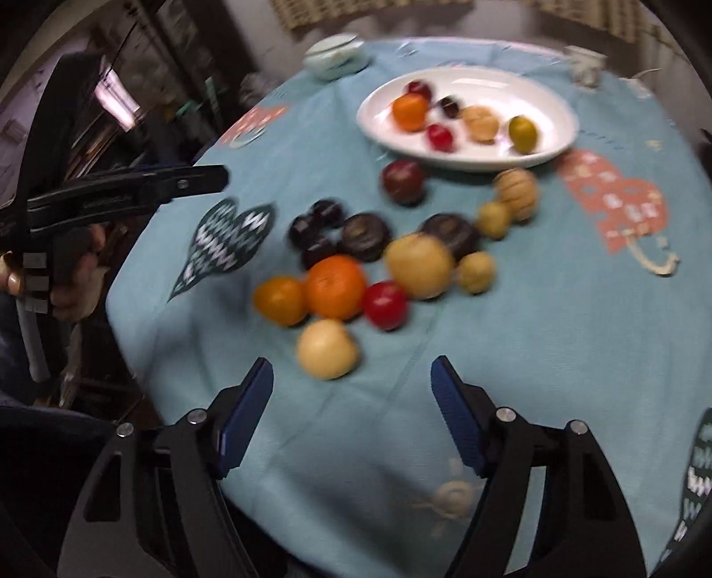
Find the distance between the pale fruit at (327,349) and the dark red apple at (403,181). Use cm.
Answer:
14.1 cm
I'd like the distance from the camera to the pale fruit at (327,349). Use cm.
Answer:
16.1 cm
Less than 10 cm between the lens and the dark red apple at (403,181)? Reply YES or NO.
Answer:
NO
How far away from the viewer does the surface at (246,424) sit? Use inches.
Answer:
3.1 in
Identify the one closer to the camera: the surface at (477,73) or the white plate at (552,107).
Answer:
the white plate at (552,107)
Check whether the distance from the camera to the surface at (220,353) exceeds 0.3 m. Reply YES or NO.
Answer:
NO
